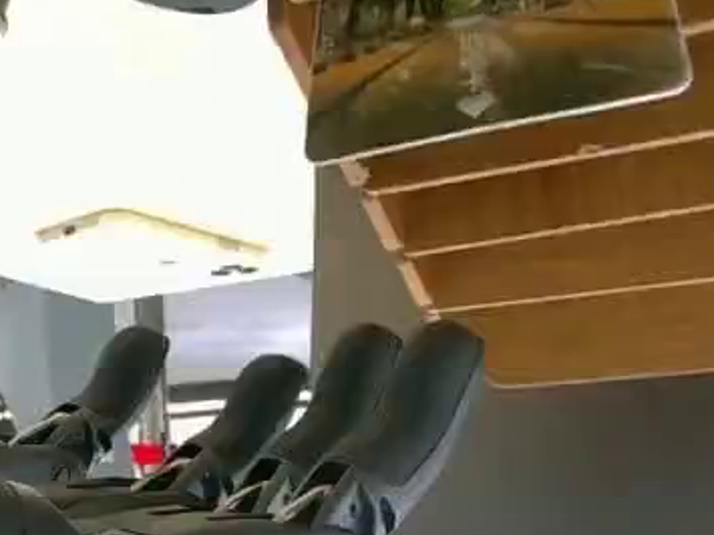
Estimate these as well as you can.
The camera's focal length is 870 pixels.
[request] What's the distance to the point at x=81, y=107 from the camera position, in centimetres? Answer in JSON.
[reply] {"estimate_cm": 35.0}
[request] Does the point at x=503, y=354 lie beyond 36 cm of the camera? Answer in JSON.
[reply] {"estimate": false}
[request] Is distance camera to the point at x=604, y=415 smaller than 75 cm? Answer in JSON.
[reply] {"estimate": true}
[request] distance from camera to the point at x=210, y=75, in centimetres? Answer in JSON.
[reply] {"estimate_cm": 33.1}
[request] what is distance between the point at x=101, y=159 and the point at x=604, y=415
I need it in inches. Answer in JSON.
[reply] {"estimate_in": 9.9}
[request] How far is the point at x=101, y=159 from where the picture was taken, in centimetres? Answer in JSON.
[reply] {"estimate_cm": 40.9}
